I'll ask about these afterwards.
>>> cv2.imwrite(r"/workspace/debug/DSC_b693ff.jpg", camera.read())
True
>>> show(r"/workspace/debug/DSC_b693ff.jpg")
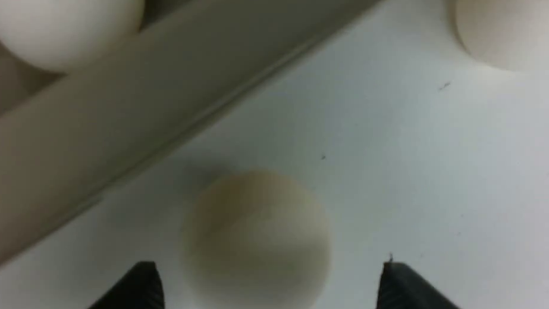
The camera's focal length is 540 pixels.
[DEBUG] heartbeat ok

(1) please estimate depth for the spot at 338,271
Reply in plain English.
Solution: The distance from the camera to the spot at 338,271 is 16.3 cm.
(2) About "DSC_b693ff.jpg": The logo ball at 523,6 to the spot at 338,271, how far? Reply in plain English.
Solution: The logo ball at 523,6 and the spot at 338,271 sit about 9.5 cm from each other.
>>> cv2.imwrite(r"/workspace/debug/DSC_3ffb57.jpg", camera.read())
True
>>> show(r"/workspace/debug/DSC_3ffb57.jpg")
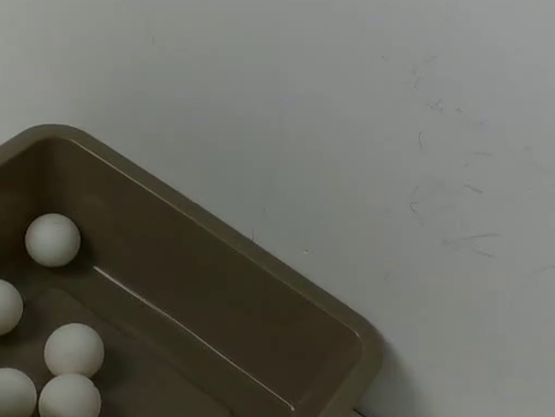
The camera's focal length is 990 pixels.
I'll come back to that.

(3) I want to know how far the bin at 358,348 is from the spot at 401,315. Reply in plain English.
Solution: A string stretched from the bin at 358,348 to the spot at 401,315 would measure 3.6 cm.
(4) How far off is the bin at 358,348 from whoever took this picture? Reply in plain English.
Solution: In camera coordinates, the bin at 358,348 has a depth of 64.6 cm.
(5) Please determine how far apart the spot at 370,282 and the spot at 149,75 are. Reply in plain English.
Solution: The direct distance between the spot at 370,282 and the spot at 149,75 works out to 20.1 cm.
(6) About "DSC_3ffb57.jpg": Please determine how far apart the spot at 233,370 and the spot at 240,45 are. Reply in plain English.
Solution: The 3D distance between the spot at 233,370 and the spot at 240,45 comes to 24.8 cm.
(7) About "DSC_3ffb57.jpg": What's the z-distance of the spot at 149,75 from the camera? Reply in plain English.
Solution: The distance between the lens and the spot at 149,75 is 66.1 cm.
